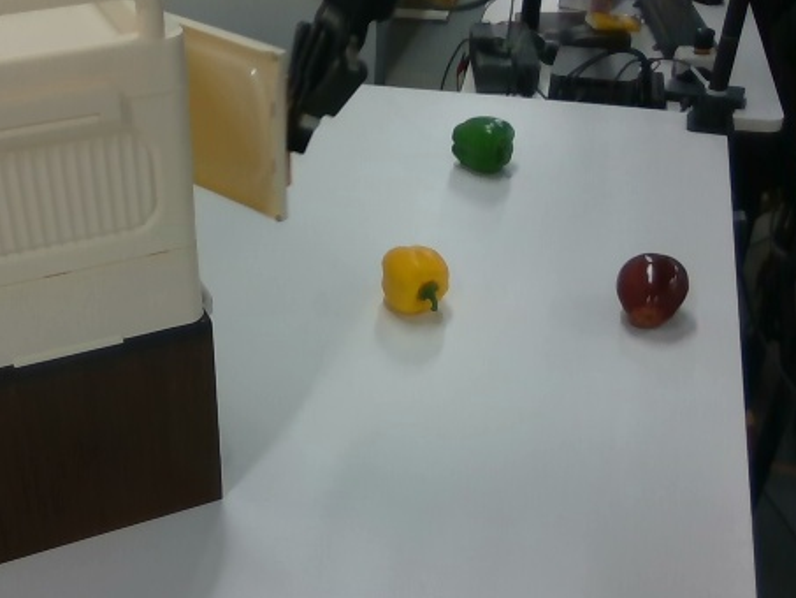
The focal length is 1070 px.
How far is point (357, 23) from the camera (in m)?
0.874
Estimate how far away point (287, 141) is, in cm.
94.1
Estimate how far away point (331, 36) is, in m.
0.894
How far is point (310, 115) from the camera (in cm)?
92.5
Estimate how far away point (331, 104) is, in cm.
90.6
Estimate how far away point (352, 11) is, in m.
0.869
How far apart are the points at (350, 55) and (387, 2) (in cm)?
5.4
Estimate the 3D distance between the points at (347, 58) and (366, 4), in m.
0.048
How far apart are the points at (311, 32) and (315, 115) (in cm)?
6.9
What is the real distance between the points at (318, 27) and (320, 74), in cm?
4.3
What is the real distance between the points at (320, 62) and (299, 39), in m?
0.066
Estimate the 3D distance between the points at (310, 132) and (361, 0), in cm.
12.0
